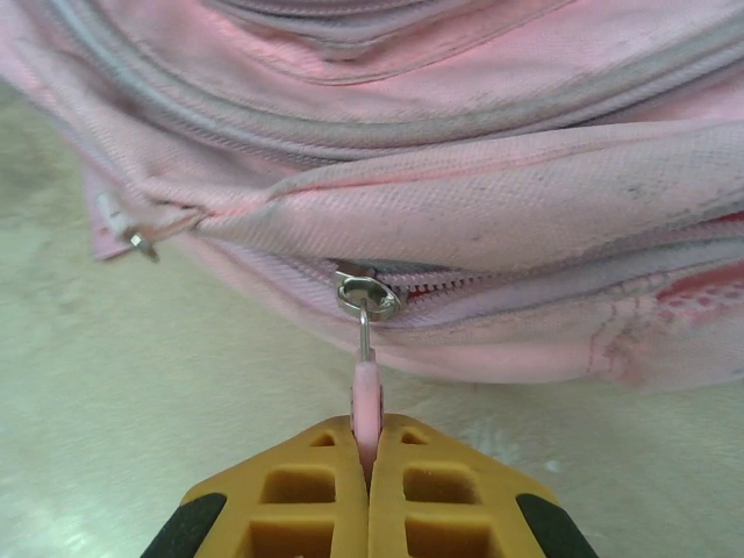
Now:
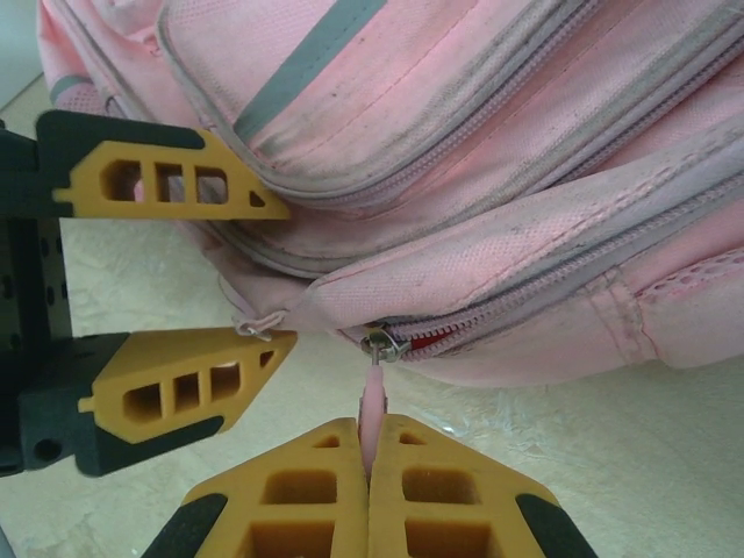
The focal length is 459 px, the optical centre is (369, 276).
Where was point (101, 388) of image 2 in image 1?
out of view
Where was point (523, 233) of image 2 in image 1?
moved
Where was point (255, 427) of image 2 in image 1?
[70, 438]
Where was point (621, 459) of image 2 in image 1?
[628, 526]
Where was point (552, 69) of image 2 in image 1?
out of view
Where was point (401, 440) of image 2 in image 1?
on the gripper
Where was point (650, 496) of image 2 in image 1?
out of view
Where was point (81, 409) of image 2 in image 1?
out of view
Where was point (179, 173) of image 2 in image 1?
out of view
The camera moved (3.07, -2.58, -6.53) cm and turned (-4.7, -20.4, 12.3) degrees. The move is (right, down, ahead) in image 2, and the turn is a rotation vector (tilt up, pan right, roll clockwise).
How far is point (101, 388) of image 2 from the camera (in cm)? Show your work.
Match in image 1: out of view, so can't triangulate
Depth by eye ~ 11.9 cm
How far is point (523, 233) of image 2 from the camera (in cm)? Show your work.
Match in image 1: it moved, so can't triangulate
Depth by eye ~ 9.2 cm
